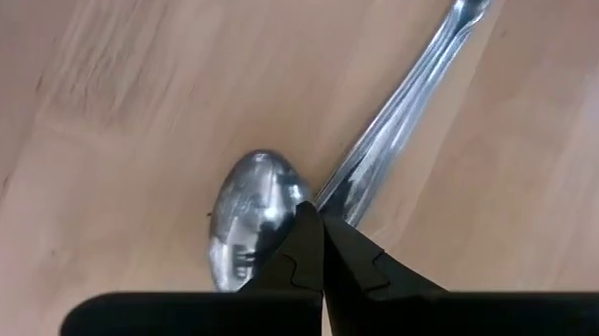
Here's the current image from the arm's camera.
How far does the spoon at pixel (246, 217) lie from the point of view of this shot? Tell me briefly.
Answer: Measured from the camera, the spoon at pixel (246, 217) is 104 mm away.
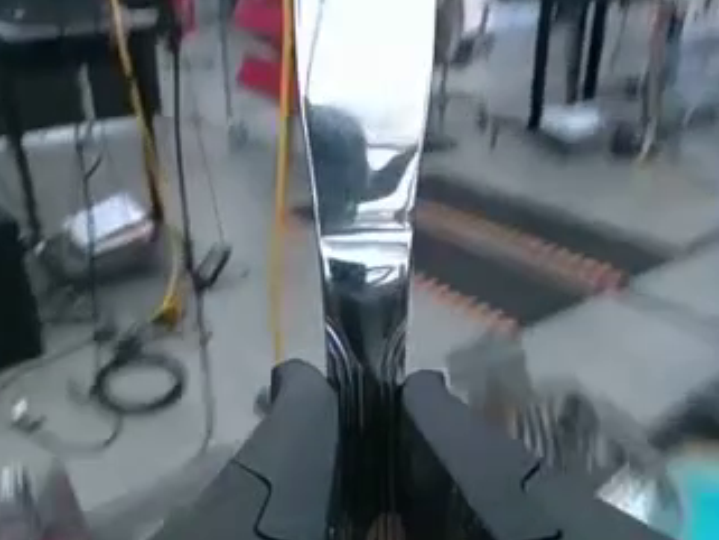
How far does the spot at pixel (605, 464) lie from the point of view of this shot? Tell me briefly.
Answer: Measured from the camera, the spot at pixel (605, 464) is 374 mm away.
